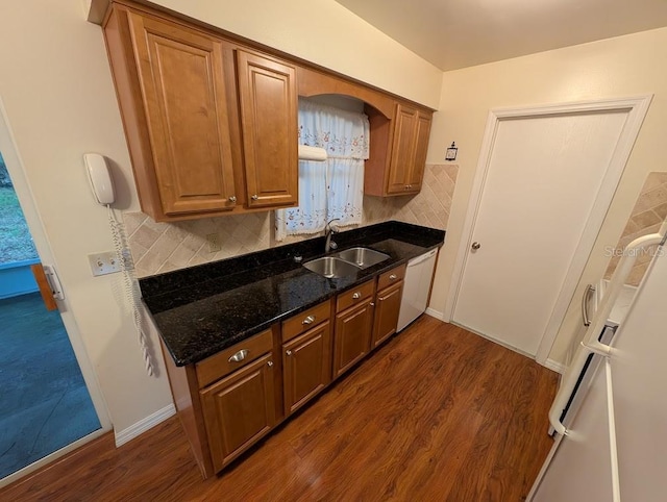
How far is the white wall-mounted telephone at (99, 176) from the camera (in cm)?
110.9
